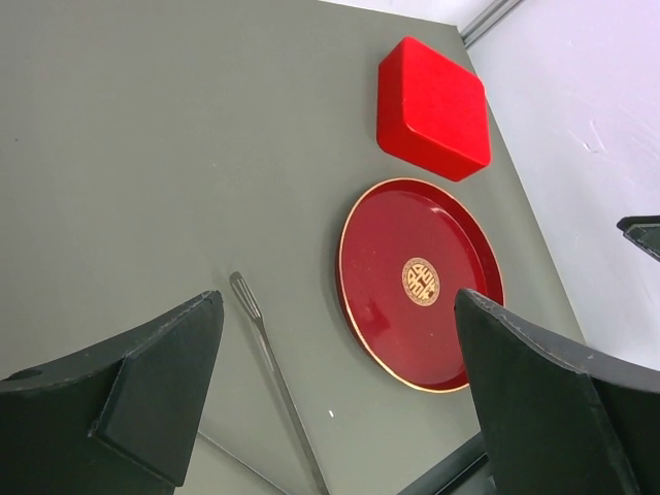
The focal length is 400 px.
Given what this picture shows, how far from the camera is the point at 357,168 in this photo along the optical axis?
586 mm

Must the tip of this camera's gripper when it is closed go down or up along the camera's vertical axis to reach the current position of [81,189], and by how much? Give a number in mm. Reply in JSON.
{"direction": "up", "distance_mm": 77}

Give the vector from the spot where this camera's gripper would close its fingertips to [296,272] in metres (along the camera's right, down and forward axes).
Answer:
(-0.048, 0.011, 0.338)

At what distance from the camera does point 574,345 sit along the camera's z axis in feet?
0.301

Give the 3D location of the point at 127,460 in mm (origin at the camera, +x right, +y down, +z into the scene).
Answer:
(-44, 44, 83)

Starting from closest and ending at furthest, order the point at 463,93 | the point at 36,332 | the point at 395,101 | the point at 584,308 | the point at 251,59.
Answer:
the point at 36,332 → the point at 251,59 → the point at 395,101 → the point at 463,93 → the point at 584,308

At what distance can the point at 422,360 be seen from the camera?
0.544 meters

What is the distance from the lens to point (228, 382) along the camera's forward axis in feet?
1.350

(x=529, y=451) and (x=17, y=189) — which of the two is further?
(x=17, y=189)

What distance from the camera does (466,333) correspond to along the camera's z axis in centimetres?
13.6

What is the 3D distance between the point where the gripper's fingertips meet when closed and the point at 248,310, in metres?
0.312

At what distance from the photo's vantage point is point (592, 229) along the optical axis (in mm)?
758

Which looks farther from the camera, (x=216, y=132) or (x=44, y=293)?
(x=216, y=132)

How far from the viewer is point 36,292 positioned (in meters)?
0.350

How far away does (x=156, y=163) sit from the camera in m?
0.437

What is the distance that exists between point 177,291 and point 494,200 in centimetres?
57.7

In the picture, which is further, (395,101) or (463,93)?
(463,93)

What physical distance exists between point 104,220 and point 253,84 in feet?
0.866

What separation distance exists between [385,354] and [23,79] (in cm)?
49.4

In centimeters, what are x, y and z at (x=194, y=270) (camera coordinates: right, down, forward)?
(-14.9, 2.4, 42.6)

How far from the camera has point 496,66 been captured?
0.854 m

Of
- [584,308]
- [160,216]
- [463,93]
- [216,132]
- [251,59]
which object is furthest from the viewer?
[584,308]

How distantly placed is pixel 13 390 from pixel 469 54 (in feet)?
3.331

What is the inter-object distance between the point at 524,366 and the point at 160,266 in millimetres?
387

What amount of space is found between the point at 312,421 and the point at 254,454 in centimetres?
7.2

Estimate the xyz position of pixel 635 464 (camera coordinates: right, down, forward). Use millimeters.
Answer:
(46, 33, 61)

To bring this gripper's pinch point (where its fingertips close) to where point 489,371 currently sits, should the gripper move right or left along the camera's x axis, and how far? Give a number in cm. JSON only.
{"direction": "right", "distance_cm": 4.3}
